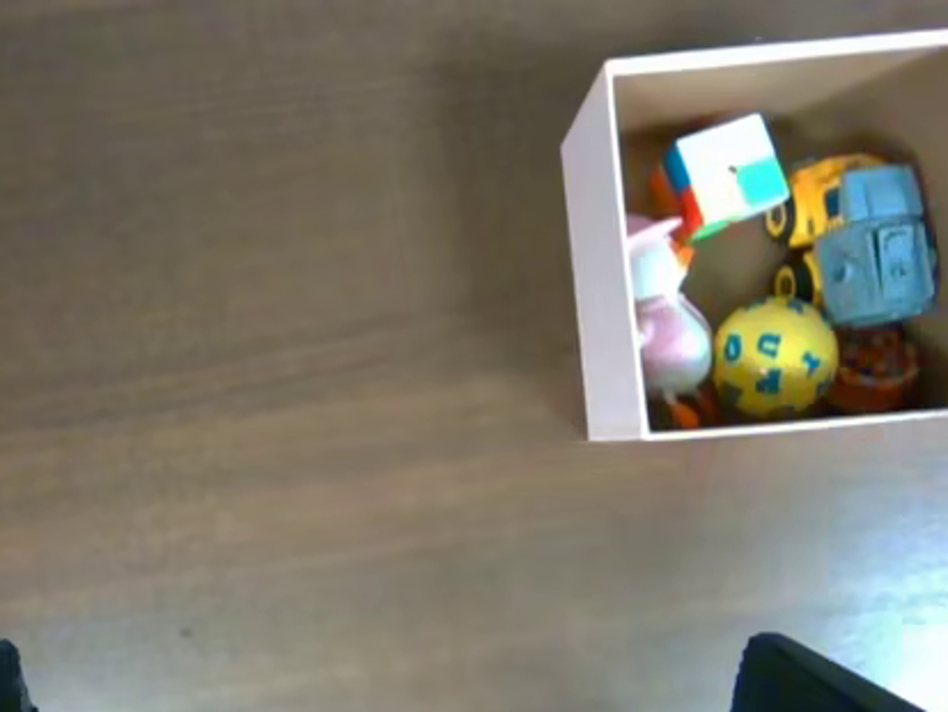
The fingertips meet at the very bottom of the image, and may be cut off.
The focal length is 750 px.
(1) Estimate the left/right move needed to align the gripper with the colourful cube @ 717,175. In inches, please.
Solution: Right by 7.1 inches
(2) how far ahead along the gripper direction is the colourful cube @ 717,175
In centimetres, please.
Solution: 35.5 centimetres
